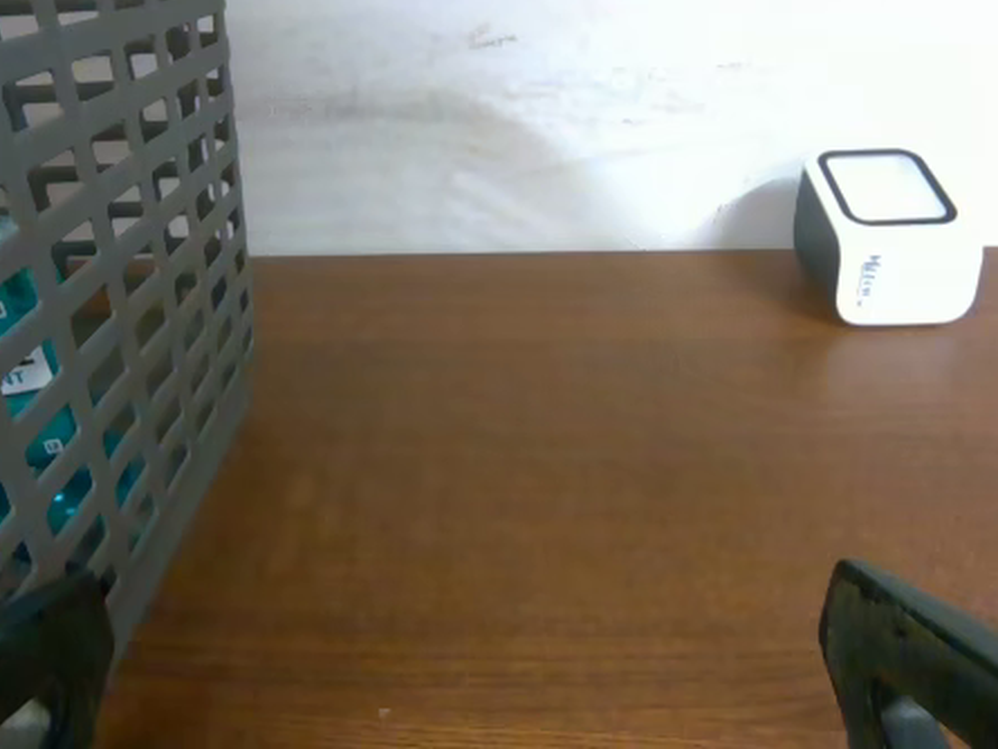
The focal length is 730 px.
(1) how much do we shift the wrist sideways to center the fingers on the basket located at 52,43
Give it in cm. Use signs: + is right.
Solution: -11.0
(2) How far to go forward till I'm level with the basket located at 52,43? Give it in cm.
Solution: 13.6
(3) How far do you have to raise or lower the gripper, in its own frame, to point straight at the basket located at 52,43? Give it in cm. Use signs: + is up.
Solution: 6.0
